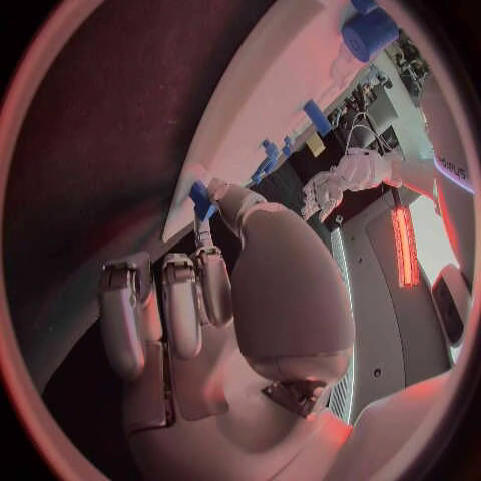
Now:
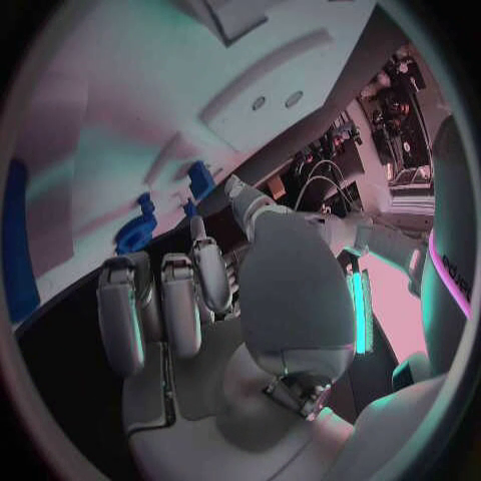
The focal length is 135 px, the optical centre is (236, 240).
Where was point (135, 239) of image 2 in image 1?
[268, 165]
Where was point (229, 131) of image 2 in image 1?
[320, 104]
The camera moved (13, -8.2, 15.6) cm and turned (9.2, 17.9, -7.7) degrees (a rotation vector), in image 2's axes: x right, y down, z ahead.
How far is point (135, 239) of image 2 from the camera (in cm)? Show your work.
In image 1: (268, 165)
Lens distortion: too large to triangulate
Depth: about 15.4 cm
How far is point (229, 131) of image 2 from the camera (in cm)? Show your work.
In image 1: (320, 104)
Lens distortion: too large to triangulate
Depth: about 11.0 cm
